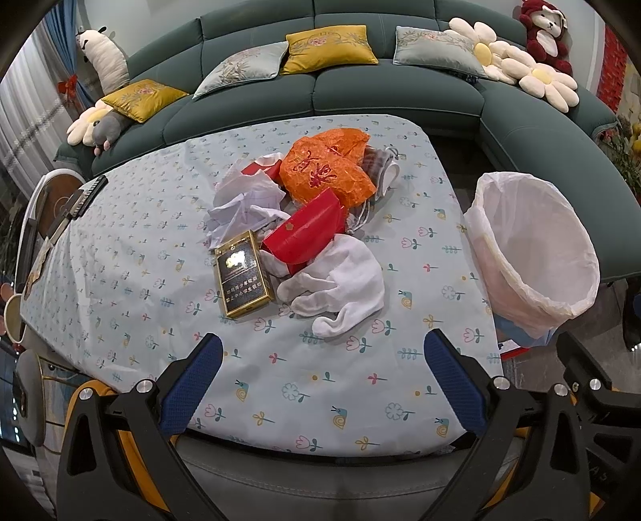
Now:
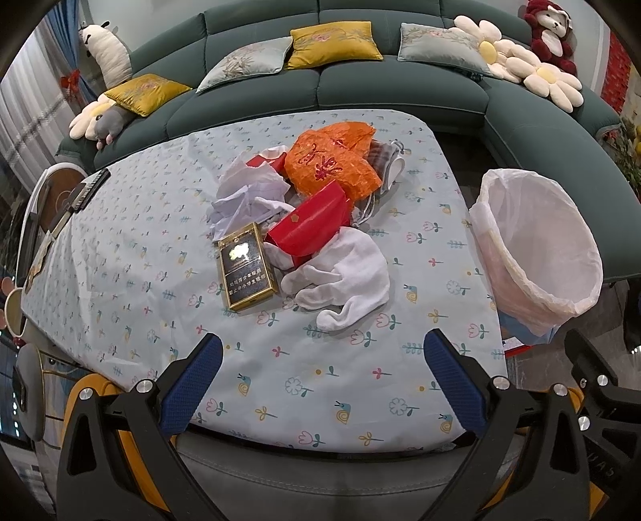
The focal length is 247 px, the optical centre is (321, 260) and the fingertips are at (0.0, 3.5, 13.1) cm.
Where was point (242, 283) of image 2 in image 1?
[239, 291]
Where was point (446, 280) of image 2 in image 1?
[441, 285]
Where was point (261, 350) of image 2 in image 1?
[258, 357]
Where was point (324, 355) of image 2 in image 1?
[320, 361]
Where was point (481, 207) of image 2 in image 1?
[476, 211]
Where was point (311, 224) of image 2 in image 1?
[305, 232]
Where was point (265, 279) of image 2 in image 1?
[261, 287]
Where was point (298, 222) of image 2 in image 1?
[293, 230]
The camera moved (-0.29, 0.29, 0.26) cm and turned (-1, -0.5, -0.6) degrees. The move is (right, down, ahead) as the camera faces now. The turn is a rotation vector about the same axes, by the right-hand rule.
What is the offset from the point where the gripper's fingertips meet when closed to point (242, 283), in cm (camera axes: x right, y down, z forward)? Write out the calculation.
Match in image 1: (239, 291)
Lens distortion: small
With the camera's turn undone = (239, 291) rotated by (1, 0.5, 0.6) degrees = (241, 286)
Disparity in y = 286 - 283 = 3 px, too small to triangulate
Estimated depth ≈ 25.3 cm
Right of the camera ≈ -8.4 cm
Down from the camera ≈ 2.5 cm
Offset = (right, down, depth) - fingertips = (-8.4, 2.5, 25.3) - (0.0, 3.5, 13.1) = (-8.4, -1.0, 12.2) cm
Between the fingers? no
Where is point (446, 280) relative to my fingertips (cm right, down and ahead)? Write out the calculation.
Match in image 1: (441, 285)
Lens distortion: small
With the camera's turn undone = (441, 285) rotated by (1, 0.5, 0.6) degrees = (443, 282)
Disparity in x = 443 - 446 = -3 px, too small to triangulate
Estimated depth ≈ 24.2 cm
Right of the camera ≈ 13.6 cm
Down from the camera ≈ 2.2 cm
Offset = (right, down, depth) - fingertips = (13.6, 2.2, 24.2) - (0.0, 3.5, 13.1) = (13.6, -1.3, 11.1) cm
Between the fingers? no
